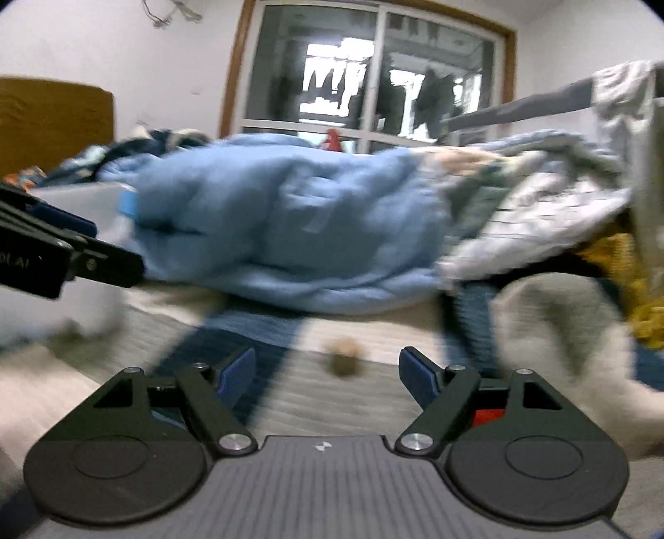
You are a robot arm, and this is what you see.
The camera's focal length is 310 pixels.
Query: In terms of depth, which comes first from the camera: point (367, 455) or point (174, 106)? Tell me briefly.
Result: Point (367, 455) is closer to the camera.
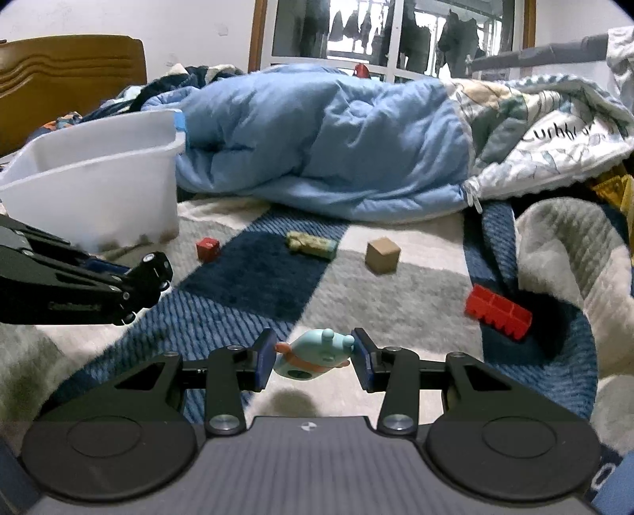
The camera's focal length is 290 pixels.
Query: In terms of depth, which comes first from the camera: point (300, 42) or point (113, 65)? Tell me briefly.
Result: Point (113, 65) is closer to the camera.
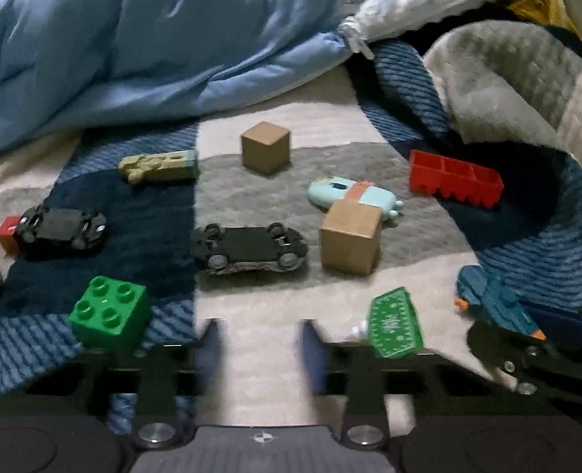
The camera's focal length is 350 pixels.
Query: In terms of depth, which comes first from the camera: point (522, 345) or point (53, 146)? Tell me briefly.
Result: Point (522, 345) is closer to the camera.
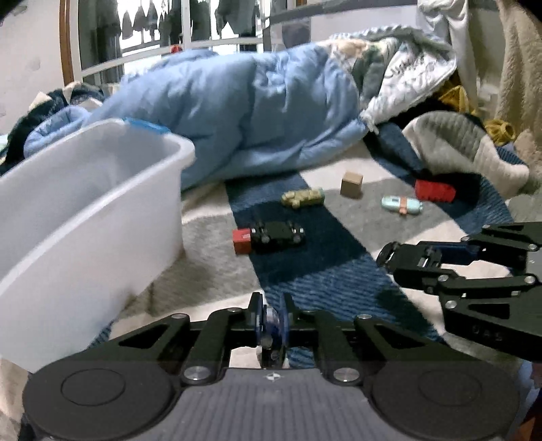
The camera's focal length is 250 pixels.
Query: In terms of depth, which comes first from the camera: point (291, 325) or point (368, 81)? Tell me briefly.
Result: Point (291, 325) is closer to the camera.
